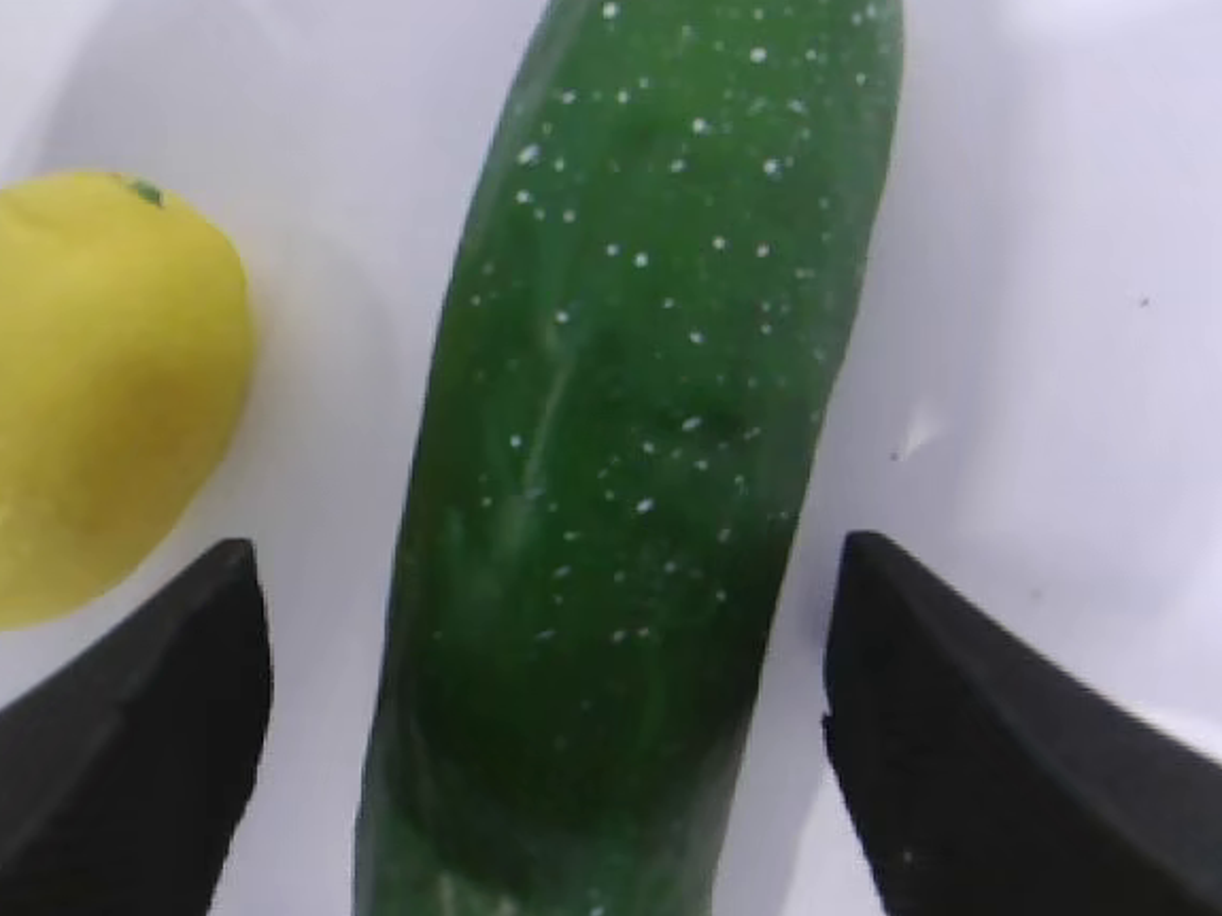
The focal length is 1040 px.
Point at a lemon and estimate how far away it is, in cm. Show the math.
Position in the image: (62, 336)
Edge pixels: (60, 175), (60, 615)
Size in the image = 615 - 175 = 440 px
Physical size ≈ 5.8 cm
Distance from the camera = focal length × physical size / size in the image = 1040 × 5.8 / 440 = 13.7 cm
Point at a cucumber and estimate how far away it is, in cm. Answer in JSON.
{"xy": [657, 277], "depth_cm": 9.6}
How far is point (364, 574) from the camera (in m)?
0.151
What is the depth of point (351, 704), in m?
0.152
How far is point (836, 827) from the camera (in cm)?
12.7
